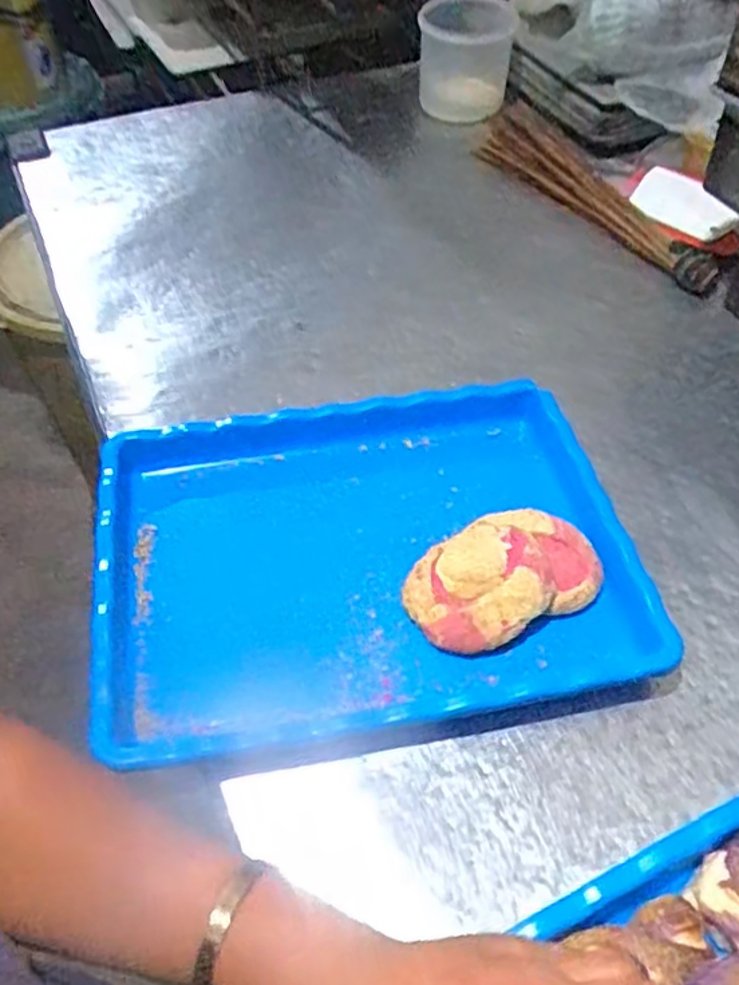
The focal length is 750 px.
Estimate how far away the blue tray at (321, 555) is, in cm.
54.6
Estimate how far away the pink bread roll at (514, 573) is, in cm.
53.1
